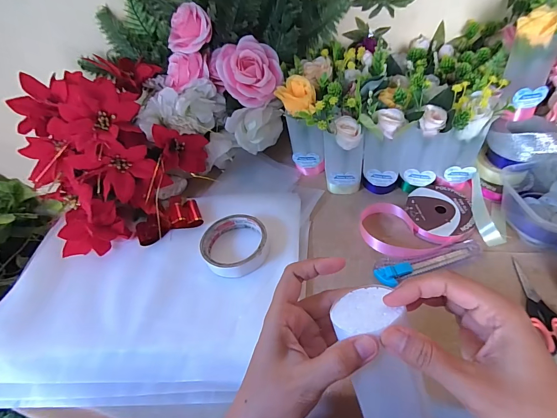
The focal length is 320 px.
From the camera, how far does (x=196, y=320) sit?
39.2cm

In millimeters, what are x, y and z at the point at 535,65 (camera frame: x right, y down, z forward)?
(340, -190, 394)

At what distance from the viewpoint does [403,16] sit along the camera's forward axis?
1.645ft

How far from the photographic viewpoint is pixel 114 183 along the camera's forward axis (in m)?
0.481

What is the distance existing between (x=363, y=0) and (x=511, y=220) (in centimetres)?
40.1

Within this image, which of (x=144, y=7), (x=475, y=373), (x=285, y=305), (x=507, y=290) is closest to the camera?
(x=475, y=373)

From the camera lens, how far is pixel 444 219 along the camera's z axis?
42.0 centimetres

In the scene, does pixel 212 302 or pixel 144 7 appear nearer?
pixel 212 302

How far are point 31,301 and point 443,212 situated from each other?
548 mm

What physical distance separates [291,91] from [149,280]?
12.69 inches

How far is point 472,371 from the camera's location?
0.570 feet

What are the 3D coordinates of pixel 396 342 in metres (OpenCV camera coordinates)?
(0.074, 0.083, 0.195)

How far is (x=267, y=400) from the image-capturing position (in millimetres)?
218

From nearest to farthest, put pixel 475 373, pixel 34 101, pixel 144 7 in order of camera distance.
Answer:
1. pixel 475 373
2. pixel 34 101
3. pixel 144 7

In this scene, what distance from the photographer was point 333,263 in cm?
25.3

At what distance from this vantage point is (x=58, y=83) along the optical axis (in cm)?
50.0

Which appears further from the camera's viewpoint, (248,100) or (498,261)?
(248,100)

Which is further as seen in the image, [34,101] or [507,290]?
[34,101]

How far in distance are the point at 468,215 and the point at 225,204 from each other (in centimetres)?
35.2

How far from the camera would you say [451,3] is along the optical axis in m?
0.478

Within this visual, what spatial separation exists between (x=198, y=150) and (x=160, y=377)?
1.067ft

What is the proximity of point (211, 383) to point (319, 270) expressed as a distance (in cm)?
18.8

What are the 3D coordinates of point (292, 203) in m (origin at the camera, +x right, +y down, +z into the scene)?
(0.024, -0.009, 0.505)
